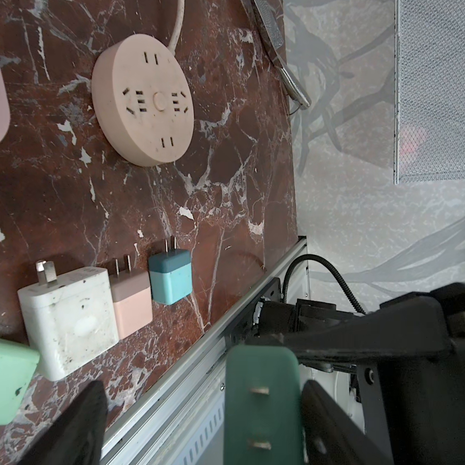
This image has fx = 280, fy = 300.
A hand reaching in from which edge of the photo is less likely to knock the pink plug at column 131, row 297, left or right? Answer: right
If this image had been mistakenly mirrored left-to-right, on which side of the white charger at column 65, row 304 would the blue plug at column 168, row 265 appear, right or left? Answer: left
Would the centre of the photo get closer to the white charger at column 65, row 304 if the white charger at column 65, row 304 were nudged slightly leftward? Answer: no
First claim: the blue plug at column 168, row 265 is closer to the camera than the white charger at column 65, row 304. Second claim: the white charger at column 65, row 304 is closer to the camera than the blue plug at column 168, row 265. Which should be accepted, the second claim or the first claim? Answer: the second claim
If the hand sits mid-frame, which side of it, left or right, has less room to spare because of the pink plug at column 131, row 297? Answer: left
